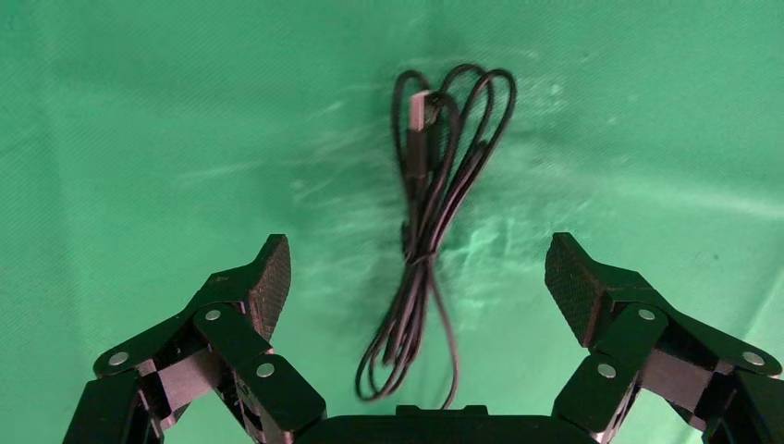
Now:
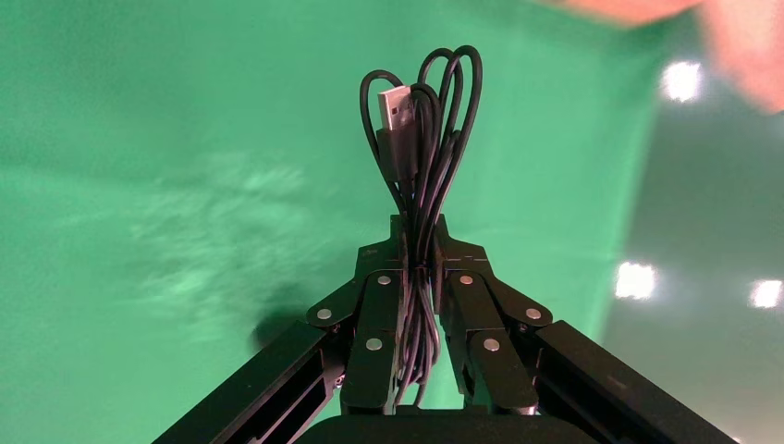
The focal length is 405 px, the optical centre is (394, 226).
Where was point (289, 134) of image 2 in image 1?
[545, 15]
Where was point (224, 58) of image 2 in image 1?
out of view
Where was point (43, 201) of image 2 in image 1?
[170, 147]
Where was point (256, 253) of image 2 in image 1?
[473, 221]
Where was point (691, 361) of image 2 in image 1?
out of view
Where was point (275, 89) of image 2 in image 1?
out of view
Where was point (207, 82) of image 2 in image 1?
out of view
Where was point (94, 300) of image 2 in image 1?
hidden
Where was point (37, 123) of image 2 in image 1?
[148, 15]
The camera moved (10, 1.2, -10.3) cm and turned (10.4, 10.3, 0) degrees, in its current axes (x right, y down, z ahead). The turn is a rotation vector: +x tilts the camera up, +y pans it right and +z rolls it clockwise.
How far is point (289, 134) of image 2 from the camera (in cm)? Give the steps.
In image 1: (545, 15)
Lens distortion: small
With the camera's turn undone = (545, 15) rotated by (-10.4, -10.3, 0) degrees = (459, 109)
Disparity in x = 459 - 289 = 170 px
Pixels from centre = 459 - 394 = 65 px
Depth = (focal length * move right - pixels from centre * move ahead) / disparity = (405 * 10 - 65 * (-10.3)) / 170 = (4050 - (-669.5)) / 170 = 4719.5 / 170 = 27.8 cm
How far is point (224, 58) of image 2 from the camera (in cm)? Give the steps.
In image 1: out of view, so can't triangulate
Depth by eye ≈ 25.9 cm
